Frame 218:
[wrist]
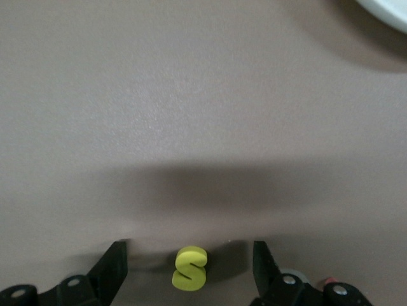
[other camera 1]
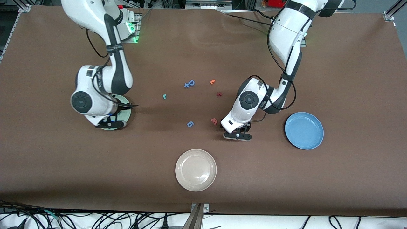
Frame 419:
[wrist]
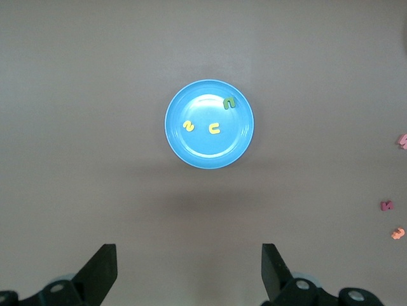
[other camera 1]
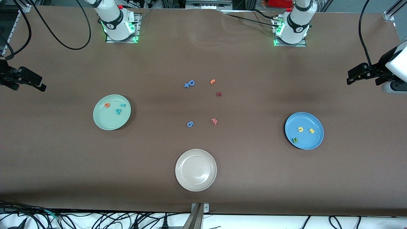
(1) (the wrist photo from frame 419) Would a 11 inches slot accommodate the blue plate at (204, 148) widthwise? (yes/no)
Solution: yes
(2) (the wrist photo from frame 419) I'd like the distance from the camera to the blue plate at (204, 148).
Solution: about 22.6 inches
